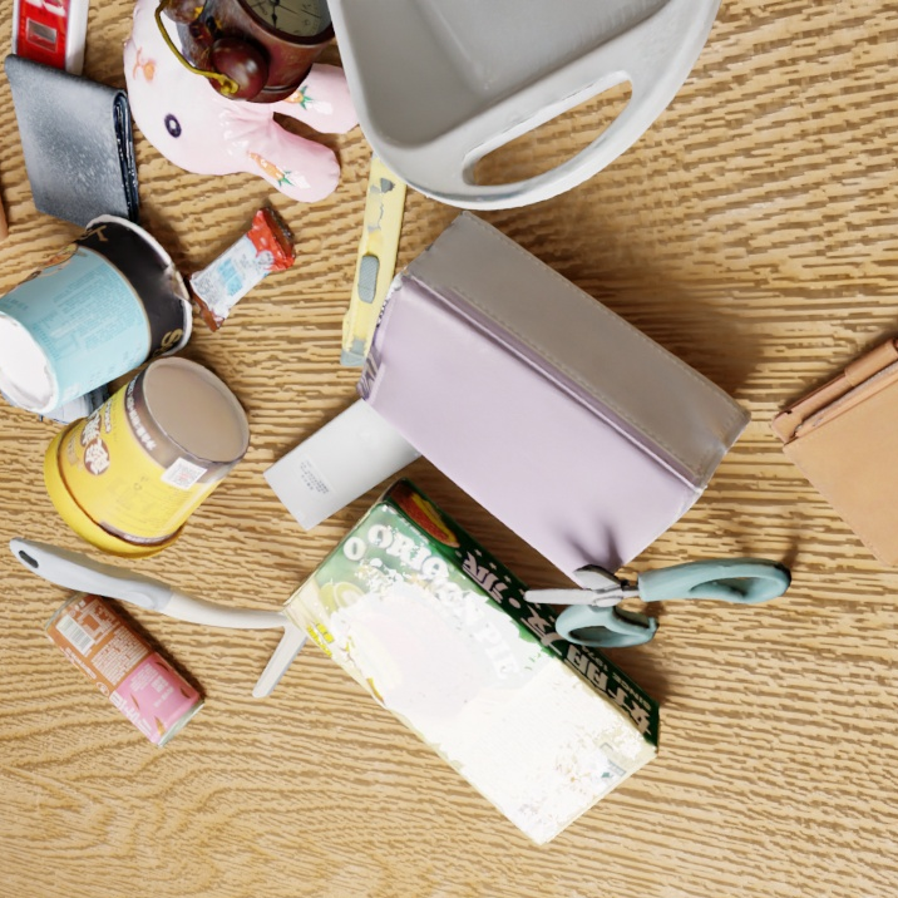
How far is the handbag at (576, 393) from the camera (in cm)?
66.8
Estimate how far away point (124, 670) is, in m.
0.980
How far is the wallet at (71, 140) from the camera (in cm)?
80.4
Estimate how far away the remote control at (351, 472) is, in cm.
80.7
